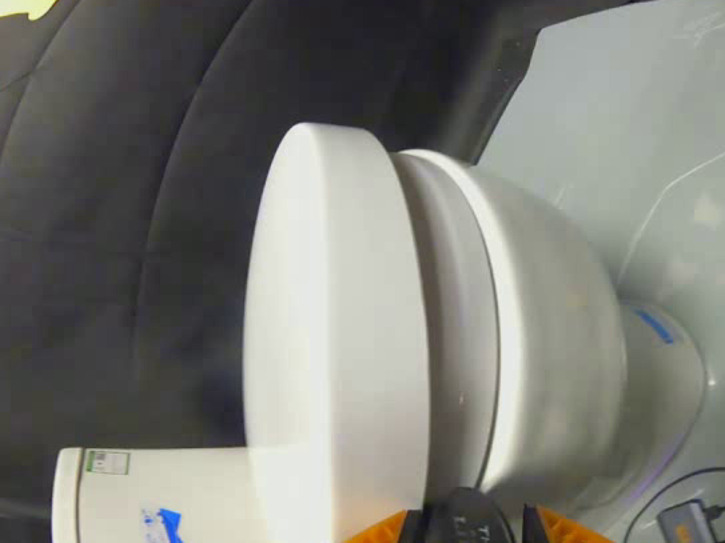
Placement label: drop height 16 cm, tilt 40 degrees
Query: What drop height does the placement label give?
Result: 16 cm
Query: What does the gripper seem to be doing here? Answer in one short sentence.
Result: It seems to be moving the lid or seat of a white toilet.
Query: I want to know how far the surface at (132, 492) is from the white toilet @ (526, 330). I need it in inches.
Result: 19.9 inches
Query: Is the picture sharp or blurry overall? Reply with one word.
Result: Blurry
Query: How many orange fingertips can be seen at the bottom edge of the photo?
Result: Two orange fingertips
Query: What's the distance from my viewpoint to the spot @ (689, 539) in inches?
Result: 9.5 inches
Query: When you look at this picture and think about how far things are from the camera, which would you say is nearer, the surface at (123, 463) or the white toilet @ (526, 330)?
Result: the white toilet @ (526, 330)
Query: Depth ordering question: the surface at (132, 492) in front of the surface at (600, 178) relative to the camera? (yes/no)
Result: yes
